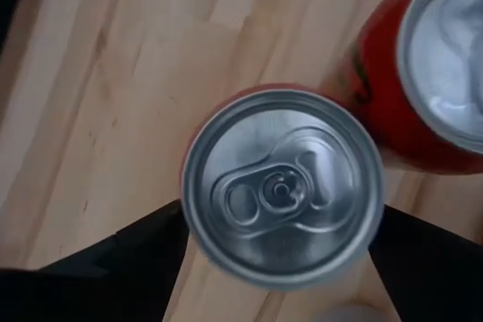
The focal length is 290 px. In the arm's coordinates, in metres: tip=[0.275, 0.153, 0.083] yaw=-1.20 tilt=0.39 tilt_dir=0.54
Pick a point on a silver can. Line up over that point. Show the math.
Silver can: pixel (468, 38)
Where the gripper would land: (279, 214)
Offset right in the picture ≈ 0.045 m
Offset up in the picture ≈ 0.048 m
Picture right, in the arm's axes = (cos(yaw), sin(yaw)) = (cos(-1.20), sin(-1.20)) = (0.362, -0.932)
Picture up, in the arm's axes = (-sin(yaw), cos(yaw)) = (0.932, 0.362)
Move = offset right * picture right + offset up * picture up = 0.045 * (0.362, -0.932) + 0.048 * (0.932, 0.362) = (0.061, -0.025) m
Goal = tip + move = (0.275, 0.153) + (0.061, -0.025) = (0.336, 0.128) m
Distance to move = sqrt(0.061^2 + (-0.025)^2) = 0.066 m
Lined up before the move (within 0.02 m)? 0.066 >= 0.02, so no
